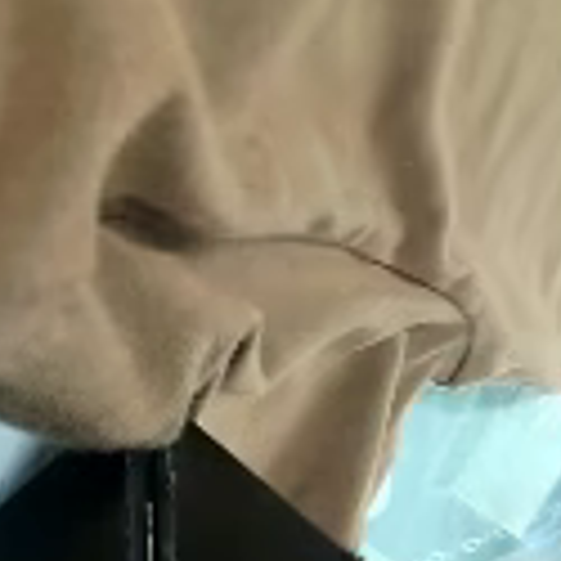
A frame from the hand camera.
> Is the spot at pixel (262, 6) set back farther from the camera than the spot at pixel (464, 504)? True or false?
False.
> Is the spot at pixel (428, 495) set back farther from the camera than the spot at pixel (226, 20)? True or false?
True.
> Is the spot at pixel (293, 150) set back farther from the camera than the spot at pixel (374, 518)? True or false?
False.
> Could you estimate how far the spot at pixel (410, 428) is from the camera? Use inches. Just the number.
12.7
